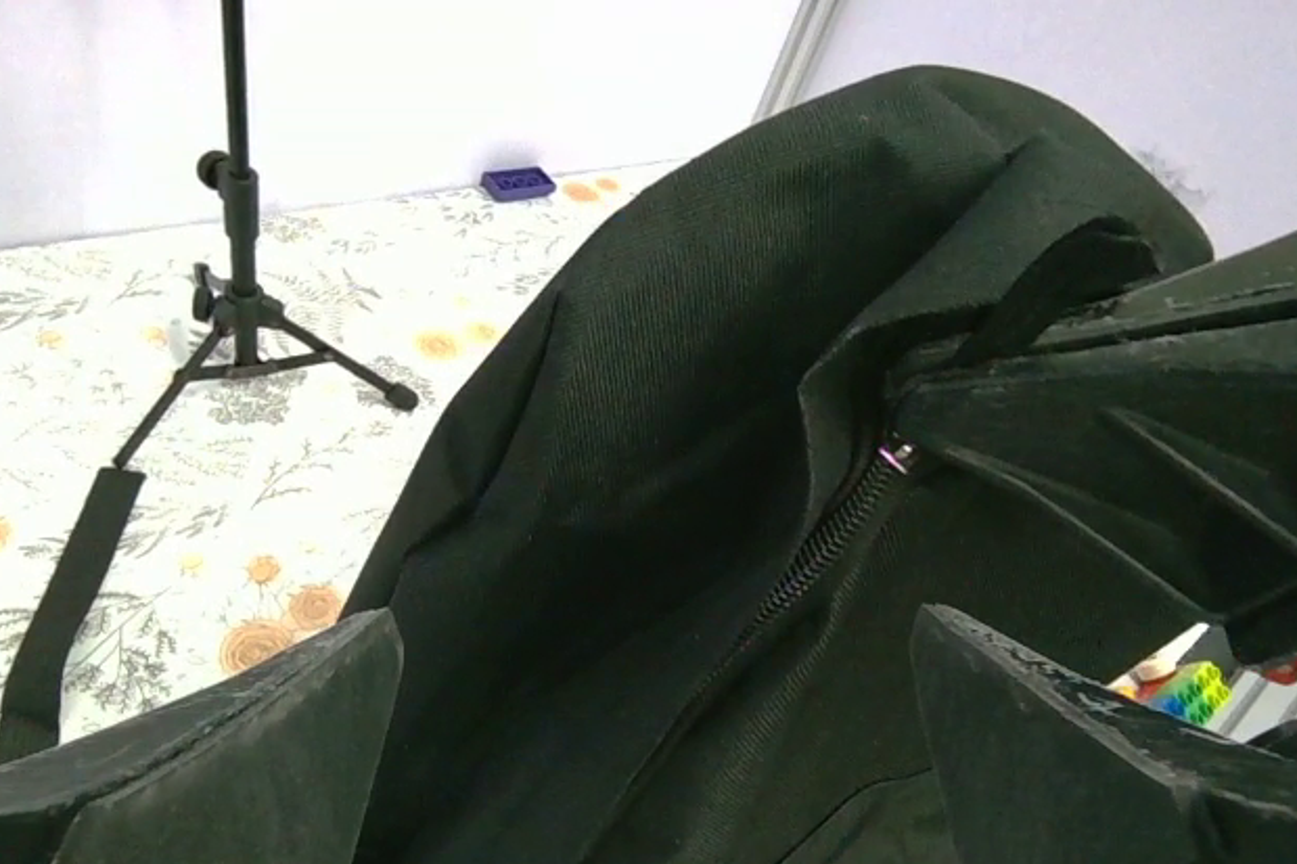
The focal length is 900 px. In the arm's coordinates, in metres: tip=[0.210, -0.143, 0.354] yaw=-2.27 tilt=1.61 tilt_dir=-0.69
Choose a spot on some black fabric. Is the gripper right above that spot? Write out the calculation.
Black fabric: at (613, 775)
Spot straight below the gripper: (530, 839)
Error right in the picture: about 0.012 m
Error up in the picture: about 0.003 m
Picture right, in the arm's axes = (cos(yaw), sin(yaw)) = (cos(-2.27), sin(-2.27)) = (-0.644, -0.765)
Picture up, in the arm's axes = (-sin(yaw), cos(yaw)) = (0.765, -0.644)
Move = error right * picture right + error up * picture up = 0.012 * (-0.644, -0.765) + 0.003 * (0.765, -0.644) = (-0.005, -0.011) m
Goal = tip + move = (0.210, -0.143) + (-0.005, -0.011) = (0.205, -0.154) m
Length of the move = sqrt((-0.005)^2 + (-0.011)^2) = 0.012 m
Lined up (within 0.02 m)? 0.012 < 0.02, so yes
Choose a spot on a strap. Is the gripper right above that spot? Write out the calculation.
Strap: at (36, 674)
Spot straight below the gripper: (530, 839)
Error right in the picture: about -0.213 m
Error up in the picture: about 0.150 m
Picture right, in the arm's axes = (cos(yaw), sin(yaw)) = (cos(-2.27), sin(-2.27)) = (-0.644, -0.765)
Picture up, in the arm's axes = (-sin(yaw), cos(yaw)) = (0.765, -0.644)
Move = error right * picture right + error up * picture up = -0.213 * (-0.644, -0.765) + 0.150 * (0.765, -0.644) = (0.252, 0.066) m
Goal = tip + move = (0.210, -0.143) + (0.252, 0.066) = (0.462, -0.077) m
Length of the move = sqrt(0.252^2 + 0.066^2) = 0.260 m
Lined up (within 0.02 m)? 0.260 >= 0.02, so no
